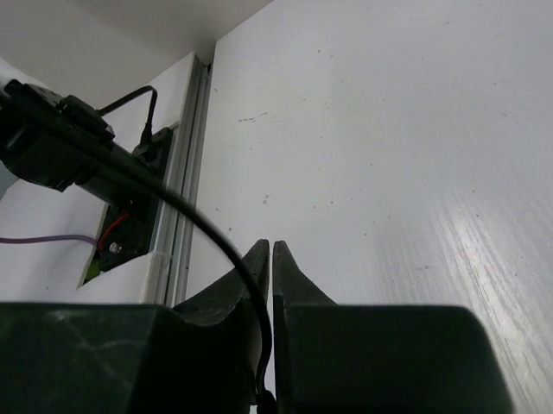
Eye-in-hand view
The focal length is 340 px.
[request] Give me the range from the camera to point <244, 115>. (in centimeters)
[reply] The depth is 38.7 cm.
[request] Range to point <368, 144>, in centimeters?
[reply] Roughly 25.9 cm.
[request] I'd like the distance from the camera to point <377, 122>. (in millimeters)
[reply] The camera is 266 mm from point <377, 122>.
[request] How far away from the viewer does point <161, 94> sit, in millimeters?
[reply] 555 mm or so.
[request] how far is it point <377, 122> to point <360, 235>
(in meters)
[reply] That's roughly 0.098 m.
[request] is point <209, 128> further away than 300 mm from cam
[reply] yes
